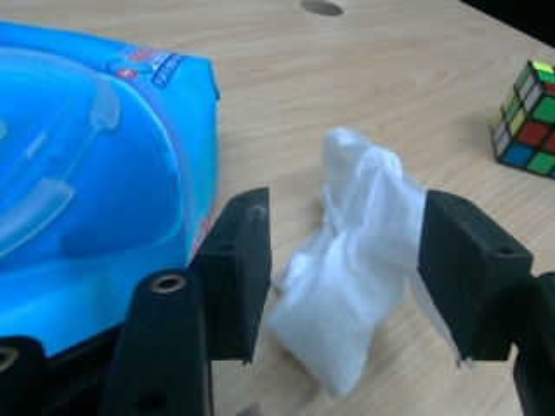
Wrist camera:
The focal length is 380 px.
Report the depth value at the pack seen at (75, 174).
A: 0.019 m
B: 0.113 m
C: 0.035 m
D: 0.063 m
Answer:
B
How far would I have to move to get from point (214, 155) to point (496, 233) in a straight line?
A: 0.125 m
B: 0.225 m
C: 0.407 m
D: 0.736 m
Answer:
A
Does point (363, 375) fall at a range of less than 0.066 m from the camera?
A: No
B: Yes
Answer:
A
How much distance separates the camera from point (498, 279)?
A: 0.069 m
B: 0.032 m
Answer:
A
Depth check: which is nearer the camera, point (214, 155) or point (297, 97)?
A: point (214, 155)
B: point (297, 97)
Answer:
A
